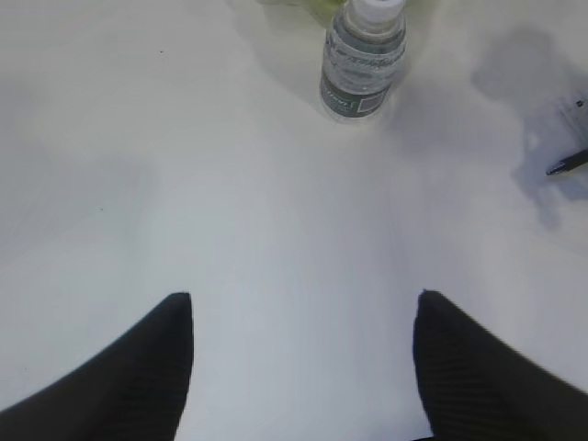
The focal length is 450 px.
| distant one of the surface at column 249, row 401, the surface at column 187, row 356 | surface at column 249, row 401 |
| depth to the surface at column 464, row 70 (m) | 0.44 |
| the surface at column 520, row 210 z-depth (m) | 0.42 |
